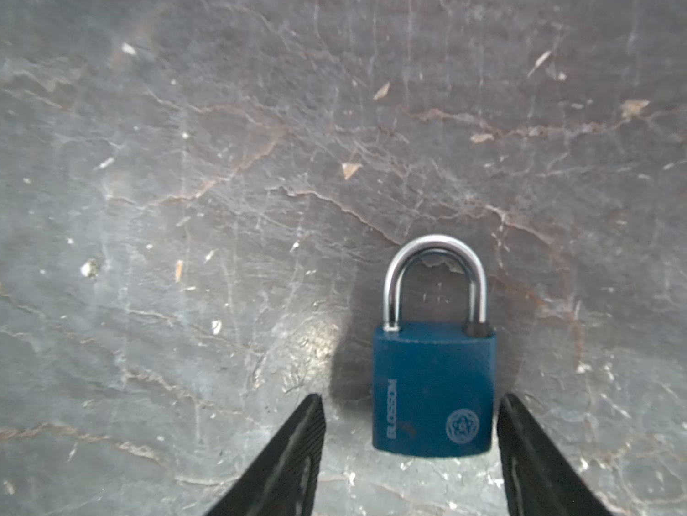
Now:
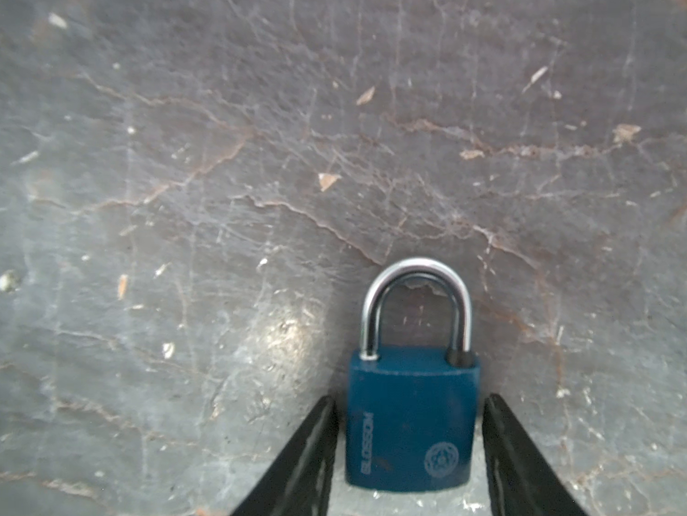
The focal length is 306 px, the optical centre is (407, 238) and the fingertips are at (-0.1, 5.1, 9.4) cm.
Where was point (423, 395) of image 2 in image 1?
[443, 362]
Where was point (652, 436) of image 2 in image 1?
[682, 415]
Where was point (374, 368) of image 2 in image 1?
[396, 337]
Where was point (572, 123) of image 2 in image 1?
[578, 102]
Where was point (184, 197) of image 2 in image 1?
[228, 191]
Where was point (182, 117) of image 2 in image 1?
[226, 121]
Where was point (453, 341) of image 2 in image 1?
[470, 314]
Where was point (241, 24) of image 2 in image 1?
[273, 38]
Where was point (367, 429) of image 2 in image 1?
[392, 396]
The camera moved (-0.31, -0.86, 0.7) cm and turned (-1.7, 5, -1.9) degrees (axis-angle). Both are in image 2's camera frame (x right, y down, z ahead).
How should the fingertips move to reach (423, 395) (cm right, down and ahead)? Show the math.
In image 1: (443, 362)
Lens distortion: small
Corrected for the turn = (443, 362) rotated by (1.7, -5, 1.9) degrees = (412, 352)
Shift in y = 352 − 395 = -43 px
Pixels from centre = 352 − 238 = 114 px
Depth = (focal length × move down − pixels from centre × move ahead) ÷ shift = (306 × (-0.86) − 114 × 0.7) ÷ (-43) = (-263.16 − 79.8) ÷ (-43) = -342.96 ÷ (-43) = 8.0 cm
Right of the camera ≈ 0.4 cm
Down from the camera ≈ 3.8 cm
Offset = (right, down, depth) − fingertips = (0.4, 3.8, 8.0) − (-0.1, 5.1, 9.4) = (0.5, -1.3, -1.4) cm
Would closing now pinch that exact spot? maybe
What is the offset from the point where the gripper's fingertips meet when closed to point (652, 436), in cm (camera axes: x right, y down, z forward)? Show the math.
In image 1: (682, 415)
Lens distortion: small
Corrected for the turn = (682, 415) rotated by (1.7, -5, 1.9) degrees = (628, 399)
Shift in y = 399 − 436 = -37 px
Pixels from centre = 399 − 238 = 161 px
Depth = (focal length × move down − pixels from centre × move ahead) ÷ shift = (306 × (-0.86) − 161 × 0.7) ÷ (-37) = (-263.16 − 112.7) ÷ (-37) = -375.86 ÷ (-37) = 10.2 cm
Right of the camera ≈ 8.2 cm
Down from the camera ≈ 6.2 cm
Offset = (right, down, depth) − fingertips = (8.2, 6.2, 10.2) − (-0.1, 5.1, 9.4) = (8.3, 1.1, 0.8) cm
Would closing now pinch that exact spot? no
